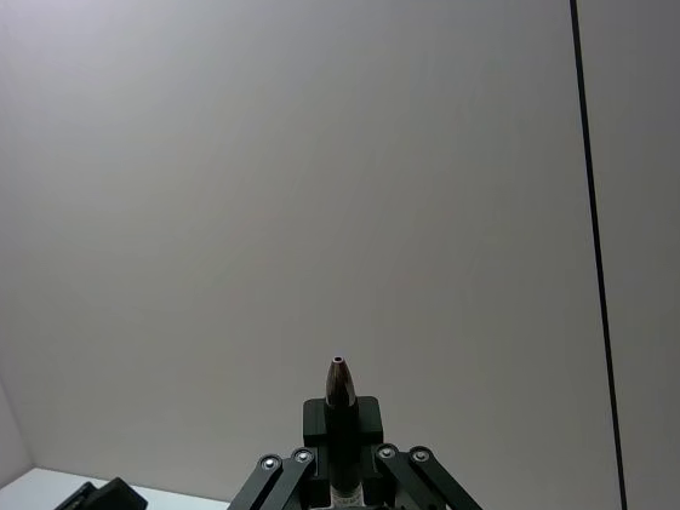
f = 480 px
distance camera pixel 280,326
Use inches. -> about 22.1 inches
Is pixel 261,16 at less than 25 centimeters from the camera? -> no
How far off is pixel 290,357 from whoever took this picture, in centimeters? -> about 56.8 centimeters
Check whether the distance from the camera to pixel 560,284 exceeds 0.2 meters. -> yes
